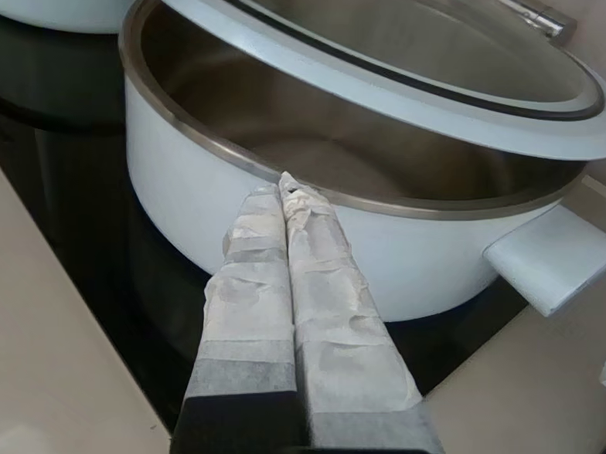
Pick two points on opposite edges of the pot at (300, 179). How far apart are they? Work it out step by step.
Physical span ≈ 26.6 cm
Edge pixels: (127, 113), (580, 287)
Apparent span = √((580 − 127)² + (287 − 113)²) = 485 px
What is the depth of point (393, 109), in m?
0.23
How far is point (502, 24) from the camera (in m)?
0.40
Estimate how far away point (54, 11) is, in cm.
50.2
